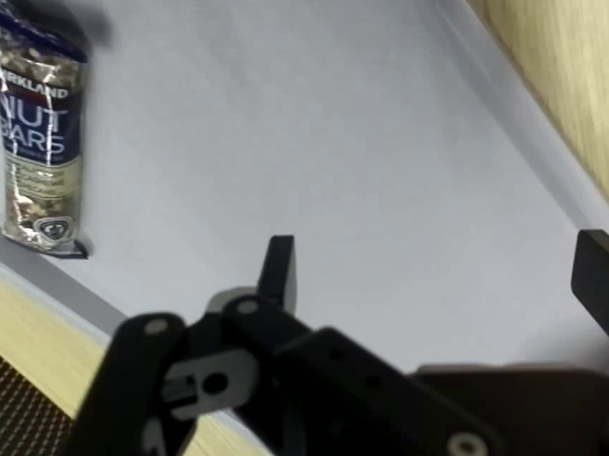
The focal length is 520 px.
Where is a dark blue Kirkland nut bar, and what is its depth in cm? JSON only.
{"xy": [37, 59], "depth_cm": 21.5}
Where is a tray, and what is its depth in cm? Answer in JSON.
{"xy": [312, 107], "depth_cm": 22.6}
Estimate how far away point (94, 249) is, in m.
0.307
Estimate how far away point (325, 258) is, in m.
0.282
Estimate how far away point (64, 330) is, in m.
0.372
